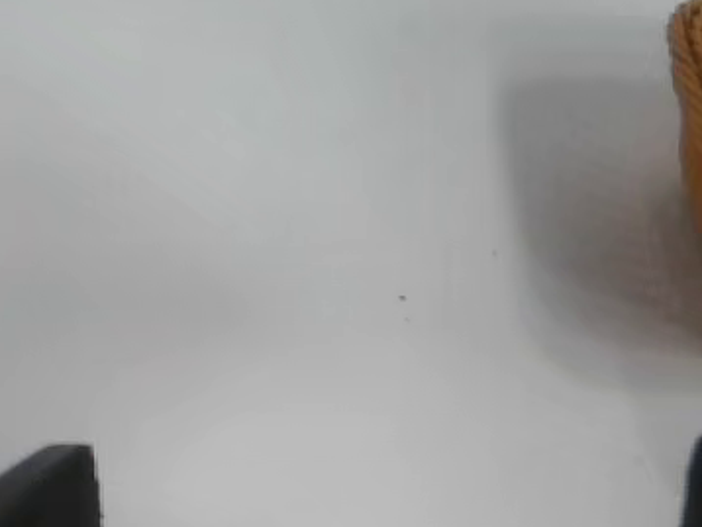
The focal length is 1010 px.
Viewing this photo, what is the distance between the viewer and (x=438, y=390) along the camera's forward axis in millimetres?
428

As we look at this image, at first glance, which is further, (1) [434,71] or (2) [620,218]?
(1) [434,71]

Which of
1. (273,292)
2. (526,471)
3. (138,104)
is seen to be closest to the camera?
(526,471)

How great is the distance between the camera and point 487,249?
0.482 m

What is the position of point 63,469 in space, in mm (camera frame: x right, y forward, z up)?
(-31, 111, -22)

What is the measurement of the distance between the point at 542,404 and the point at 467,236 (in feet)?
0.325

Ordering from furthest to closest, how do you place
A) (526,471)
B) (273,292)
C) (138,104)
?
1. (138,104)
2. (273,292)
3. (526,471)

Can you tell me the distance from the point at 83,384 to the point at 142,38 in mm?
228

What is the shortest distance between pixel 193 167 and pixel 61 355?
12.3cm

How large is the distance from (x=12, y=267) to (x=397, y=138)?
0.199 metres

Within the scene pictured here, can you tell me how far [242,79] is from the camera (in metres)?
0.552

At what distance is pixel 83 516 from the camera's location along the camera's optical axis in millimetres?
117

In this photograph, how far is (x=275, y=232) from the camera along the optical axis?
483 millimetres

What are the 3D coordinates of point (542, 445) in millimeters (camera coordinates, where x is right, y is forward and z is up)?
(79, 412, -75)

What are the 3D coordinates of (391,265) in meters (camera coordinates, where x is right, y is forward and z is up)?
(0.019, 0.473, -0.001)

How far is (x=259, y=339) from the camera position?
0.441 m

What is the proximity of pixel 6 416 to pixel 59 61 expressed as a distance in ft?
0.725

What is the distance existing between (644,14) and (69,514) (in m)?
0.567

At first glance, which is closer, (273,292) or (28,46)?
(273,292)

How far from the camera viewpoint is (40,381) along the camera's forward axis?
0.422 metres

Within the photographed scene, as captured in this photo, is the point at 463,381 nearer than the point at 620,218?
Yes

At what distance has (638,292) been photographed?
1.536 feet

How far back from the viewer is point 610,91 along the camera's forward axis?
562 mm
